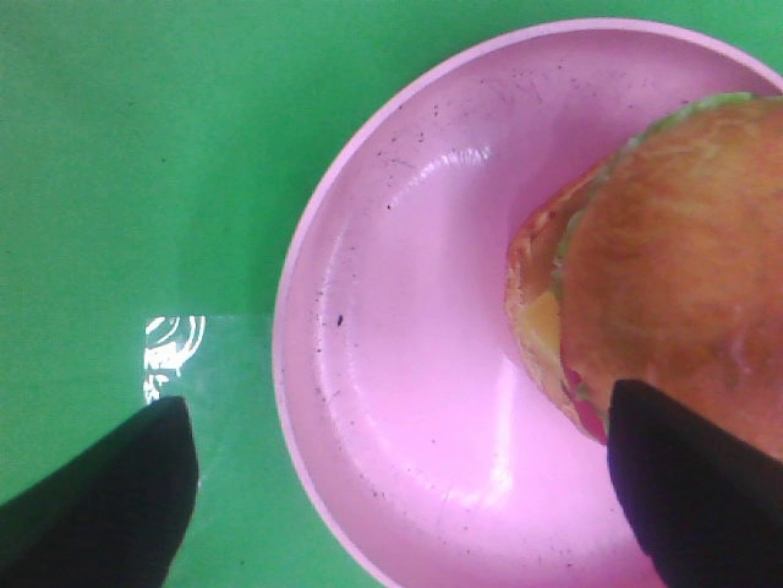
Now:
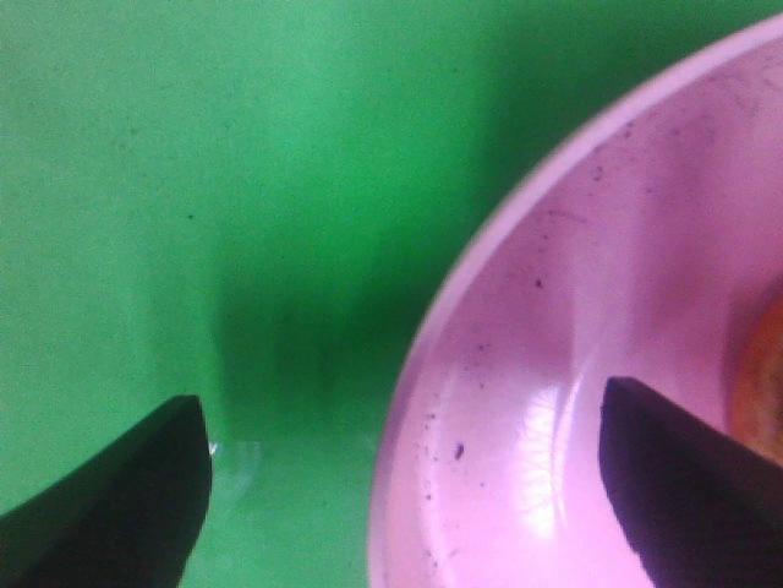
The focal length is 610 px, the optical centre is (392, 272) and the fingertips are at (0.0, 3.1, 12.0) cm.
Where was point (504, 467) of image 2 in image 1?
[372, 333]
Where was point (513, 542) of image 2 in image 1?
[376, 385]
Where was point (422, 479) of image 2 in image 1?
[314, 337]
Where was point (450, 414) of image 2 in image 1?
[333, 293]
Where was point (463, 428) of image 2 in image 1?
[342, 304]
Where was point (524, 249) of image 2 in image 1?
[377, 184]
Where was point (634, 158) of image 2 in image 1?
[442, 129]
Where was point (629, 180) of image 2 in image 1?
[440, 142]
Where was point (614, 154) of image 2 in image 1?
[430, 126]
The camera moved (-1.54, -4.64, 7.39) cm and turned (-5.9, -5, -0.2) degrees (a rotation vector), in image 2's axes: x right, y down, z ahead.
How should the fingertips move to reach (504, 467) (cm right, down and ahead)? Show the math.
Same point in image 1: (372, 333)
Lens distortion: small
Corrected for the turn = (372, 333) rotated by (5.9, 5, 0.2) degrees = (425, 270)
Parallax in y = 270 - 467 = -197 px
Pixels from centre = 270 - 272 = -2 px
Depth = (focal length * move down - pixels from centre * move ahead) / parallax = (610 * (-4.64) - (-2) * 7.39) / (-197) = (-2830.4 - (-14.78)) / (-197) = -2815.62 / (-197) = 14.3 cm
Right of the camera = (x - centre x) * depth / focal length = (504 - 392) * 14.3 / 610 = 2.6 cm
Down from the camera = (y - centre y) * depth / focal length = (467 - 272) * 14.3 / 610 = 4.6 cm
From the fingertips = (right, down, depth) - fingertips = (2.6, 4.6, 14.3) - (0.0, 3.1, 12.0) = (2.6, 1.5, 2.3) cm
Would closing now pinch that exact spot? no
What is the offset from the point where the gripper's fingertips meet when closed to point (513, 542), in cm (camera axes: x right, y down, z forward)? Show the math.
Same point in image 1: (376, 385)
Lens distortion: small
Corrected for the turn = (376, 385) rotated by (5.9, 5, 0.2) degrees = (429, 321)
Parallax in y = 321 - 542 = -221 px
Pixels from centre = 321 - 272 = 49 px
Depth = (focal length * move down - pixels from centre * move ahead) / parallax = (610 * (-4.64) - 49 * 7.39) / (-221) = (-2830.4 - 362.11) / (-221) = -3192.51 / (-221) = 14.4 cm
Right of the camera = (x - centre x) * depth / focal length = (513 - 392) * 14.4 / 610 = 2.9 cm
Down from the camera = (y - centre y) * depth / focal length = (542 - 272) * 14.4 / 610 = 6.4 cm
From the fingertips = (right, down, depth) - fingertips = (2.9, 6.4, 14.4) - (0.0, 3.1, 12.0) = (2.9, 3.3, 2.4) cm
Would closing now pinch that exact spot? no
